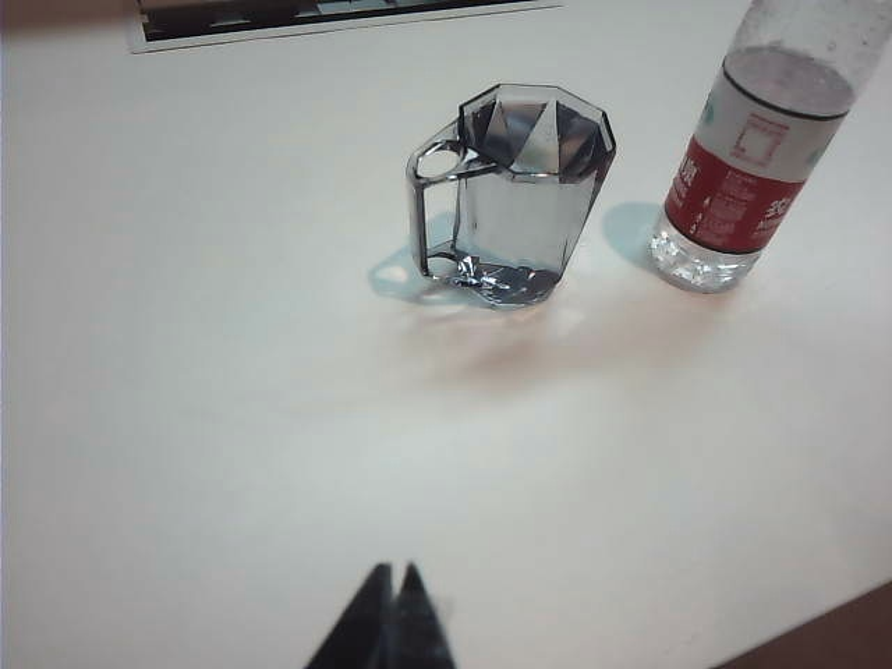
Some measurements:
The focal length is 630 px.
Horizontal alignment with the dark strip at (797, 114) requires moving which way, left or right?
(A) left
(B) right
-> B
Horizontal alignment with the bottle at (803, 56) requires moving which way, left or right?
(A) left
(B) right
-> B
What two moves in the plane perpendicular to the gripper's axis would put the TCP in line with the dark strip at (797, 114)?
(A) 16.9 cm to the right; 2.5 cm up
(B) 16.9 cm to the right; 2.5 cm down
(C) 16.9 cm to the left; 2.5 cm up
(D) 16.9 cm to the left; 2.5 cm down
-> A
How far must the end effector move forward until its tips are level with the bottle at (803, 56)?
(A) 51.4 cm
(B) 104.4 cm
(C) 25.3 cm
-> C
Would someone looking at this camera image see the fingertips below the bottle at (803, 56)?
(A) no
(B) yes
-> B
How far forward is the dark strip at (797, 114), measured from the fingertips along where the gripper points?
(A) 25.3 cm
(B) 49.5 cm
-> A
